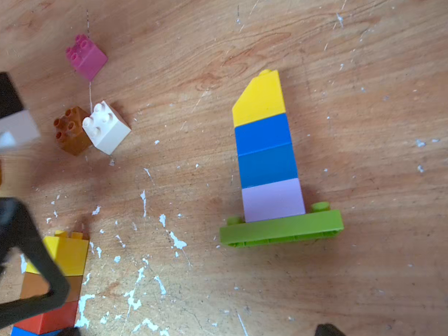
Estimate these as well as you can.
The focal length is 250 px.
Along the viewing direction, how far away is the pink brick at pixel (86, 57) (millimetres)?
258

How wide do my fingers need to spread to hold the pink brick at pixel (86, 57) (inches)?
1.4

